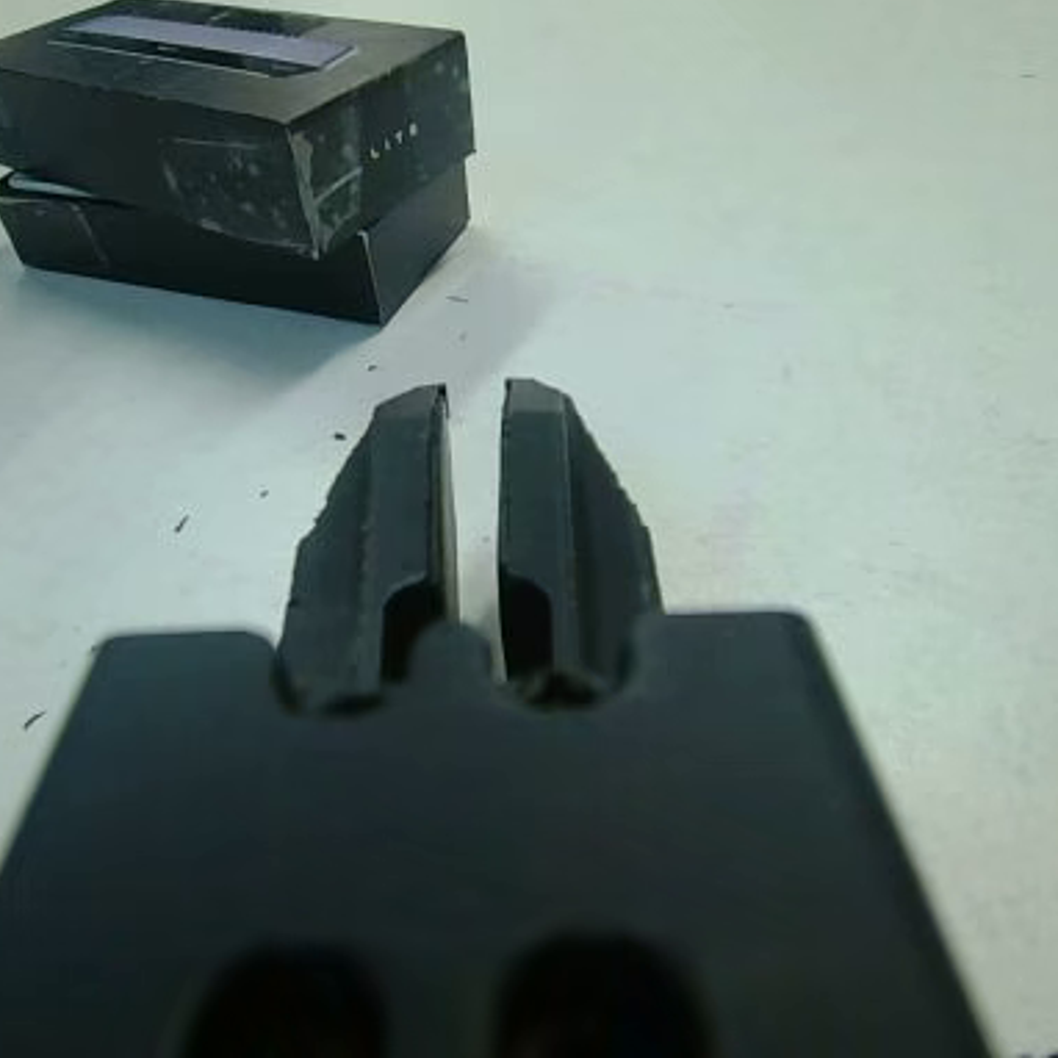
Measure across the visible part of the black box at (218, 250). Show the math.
Actual span: about 11.1 cm
Edges: (19, 256), (451, 245)
Span in pixels = sqrt((451 - 19)^2 + (256 - 245)^2) = 432 px
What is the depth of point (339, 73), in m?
0.162
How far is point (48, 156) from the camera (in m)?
0.190
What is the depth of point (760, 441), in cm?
14.2
